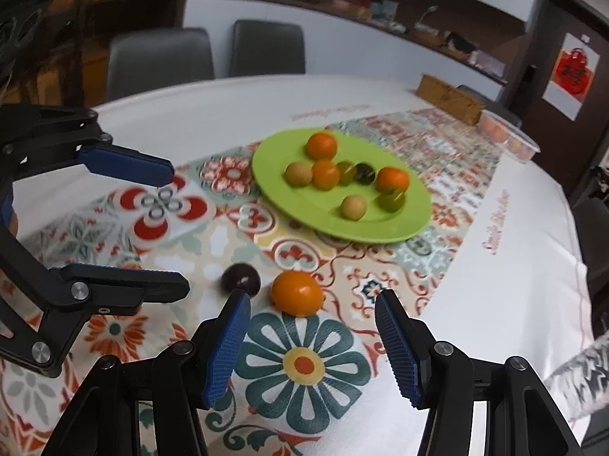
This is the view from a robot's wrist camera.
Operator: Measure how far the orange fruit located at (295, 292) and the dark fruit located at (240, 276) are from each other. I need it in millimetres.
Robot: 39
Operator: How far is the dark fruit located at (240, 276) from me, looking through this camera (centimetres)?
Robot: 18.3
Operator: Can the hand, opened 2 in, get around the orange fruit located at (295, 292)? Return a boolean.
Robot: True
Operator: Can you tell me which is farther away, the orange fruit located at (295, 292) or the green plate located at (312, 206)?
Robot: green plate
